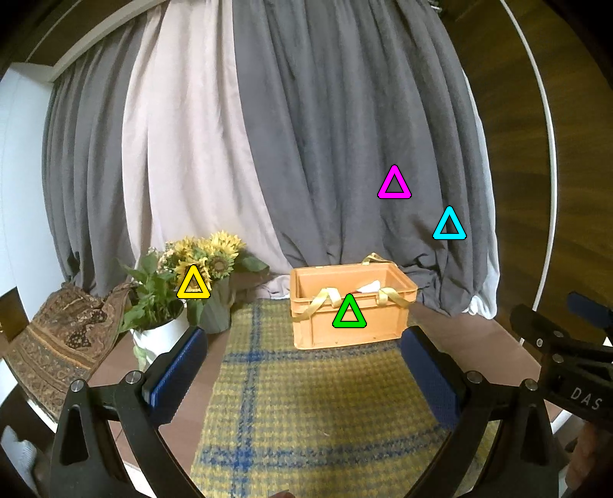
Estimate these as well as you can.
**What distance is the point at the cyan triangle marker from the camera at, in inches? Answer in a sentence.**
I'd say 22.2 inches.

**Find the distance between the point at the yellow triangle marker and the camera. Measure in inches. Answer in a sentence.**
The point at the yellow triangle marker sits about 19.5 inches away.

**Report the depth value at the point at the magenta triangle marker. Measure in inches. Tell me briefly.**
Roughly 24.5 inches from the viewpoint.

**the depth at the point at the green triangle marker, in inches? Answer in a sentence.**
It's about 19.7 inches away.

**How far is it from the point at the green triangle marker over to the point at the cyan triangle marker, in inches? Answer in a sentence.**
The distance is about 15.1 inches.

